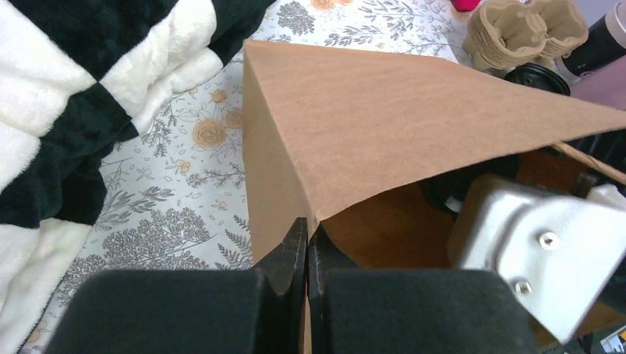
Query: Tell me how far into the scene point (530, 18) sits, measured from the camera. In mm, please. Leave out the unit.
Result: 505
Query: Need depth of point (504, 276) from the camera. In mm, please. Leave out the unit.
Result: 111
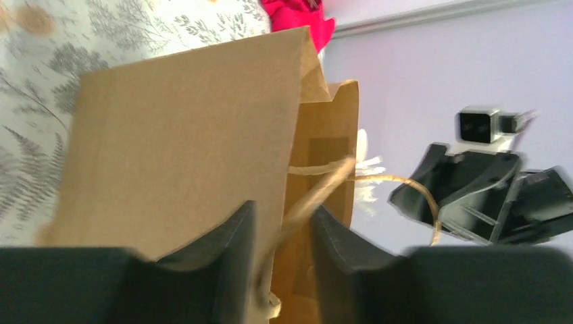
Query: Tell me how far into the scene point (86, 63) sits, measured from the camera. In mm, please. Leave out the unit.
Result: 349
Query: Need depth of point (44, 182) from the camera. In mm, please. Leave out the unit.
Result: 319
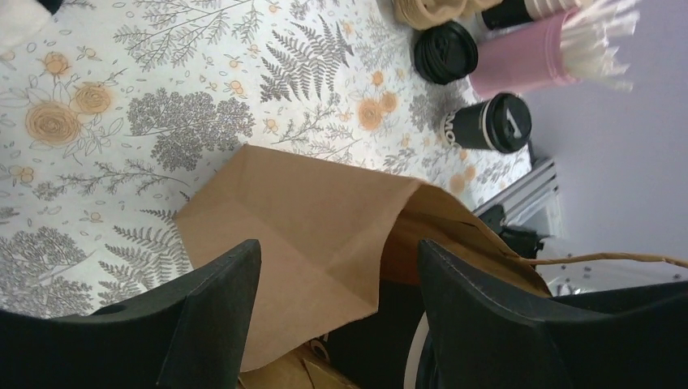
Query: Tell me how far into the scene point (34, 200) sits, measured from the camera. In mm, please. Leave out the unit.
Result: 319
Query: Need depth of point (295, 124) from the camera. In mm, please. Leave out the unit.
Result: 452
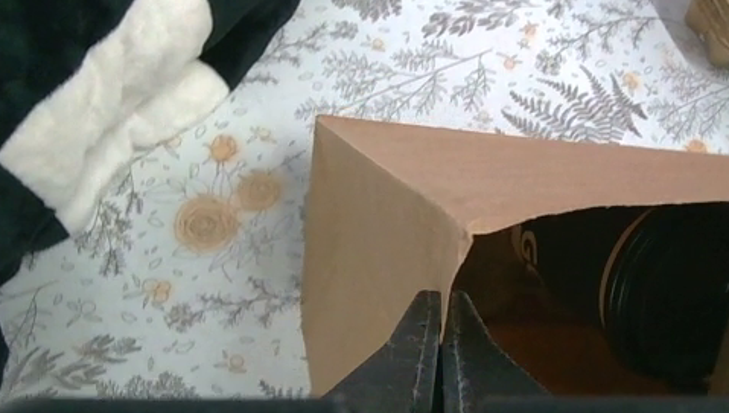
Query: Tell me how far into the scene point (592, 133) sits, measured from the camera. In mm, please. Leave out the unit.
Result: 510
Query: Need depth of point (224, 276) from the camera. In mm, please. Leave out the unit.
Result: 436
